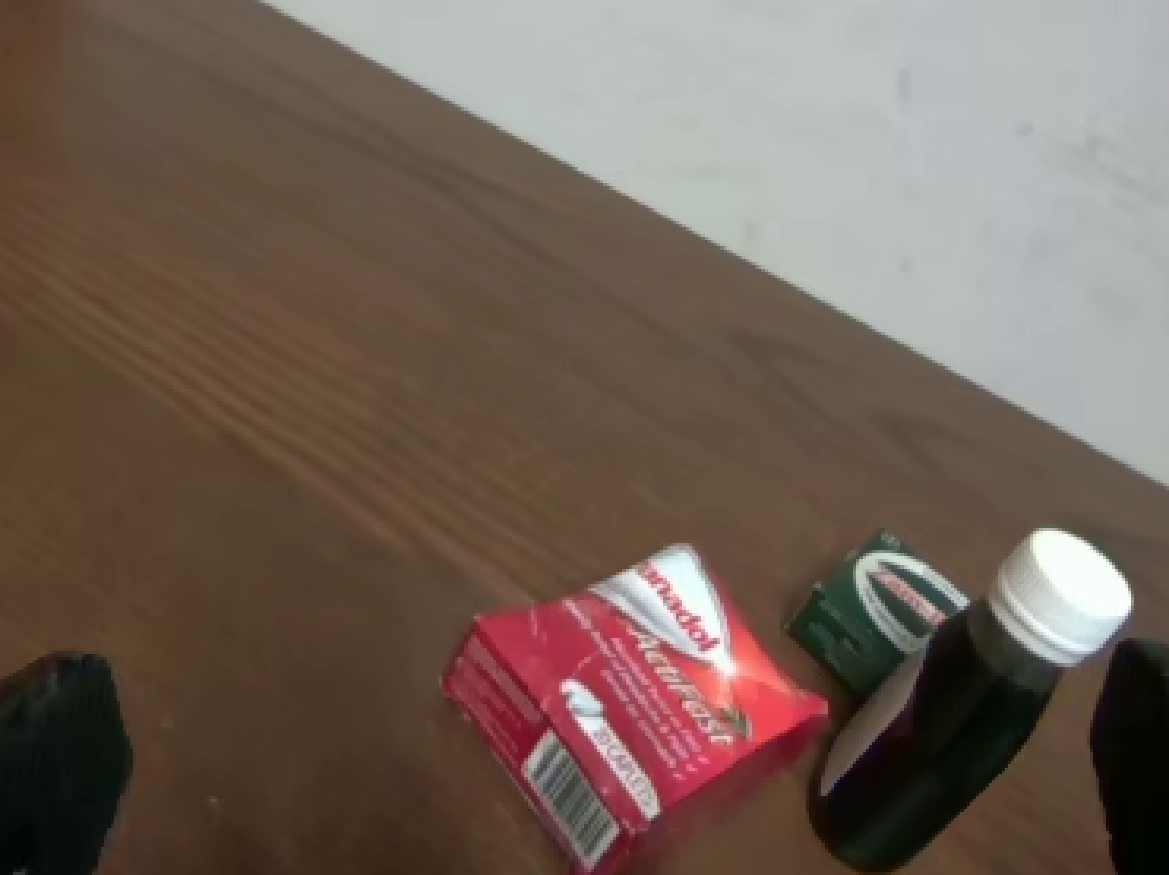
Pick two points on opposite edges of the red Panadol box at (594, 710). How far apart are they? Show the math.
True size ≈ 8.1 cm
Endpoints: (513, 774), (727, 607)
Size in pixels = √((727 - 513)² + (774 - 607)²) = 271 px
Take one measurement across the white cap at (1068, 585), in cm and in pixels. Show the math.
True size ≈ 3.2 cm
Endpoints: (1015, 639), (1100, 554)
Size in pixels = √((1100 - 1015)² + (639 - 554)²) = 120 px
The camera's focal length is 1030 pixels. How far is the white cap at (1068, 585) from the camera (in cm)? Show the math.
Depth = focal length · true size / size in pixels = 1030 · 3.2 / 120 = 27.5 cm
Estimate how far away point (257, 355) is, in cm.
38.7
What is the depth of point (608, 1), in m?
0.602
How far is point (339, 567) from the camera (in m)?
0.318
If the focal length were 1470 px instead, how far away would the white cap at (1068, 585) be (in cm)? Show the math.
Depth = focal length · true size / size in pixels = 1470 · 3.2 / 120 = 39.2 cm
